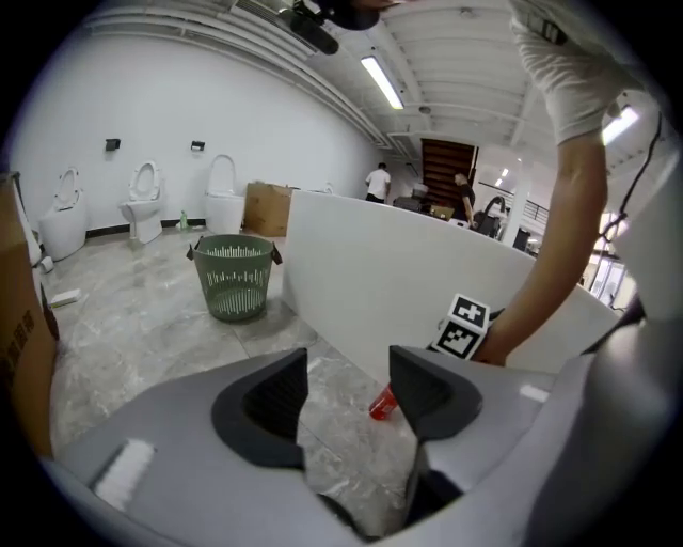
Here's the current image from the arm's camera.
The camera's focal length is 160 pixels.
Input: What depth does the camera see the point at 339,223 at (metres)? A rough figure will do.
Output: 0.51
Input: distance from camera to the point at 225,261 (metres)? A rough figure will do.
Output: 0.46
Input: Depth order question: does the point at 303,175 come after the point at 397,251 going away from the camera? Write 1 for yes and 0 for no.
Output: 1
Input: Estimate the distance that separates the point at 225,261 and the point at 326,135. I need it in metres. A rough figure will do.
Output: 3.27
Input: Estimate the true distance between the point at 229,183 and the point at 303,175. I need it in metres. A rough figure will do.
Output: 1.35
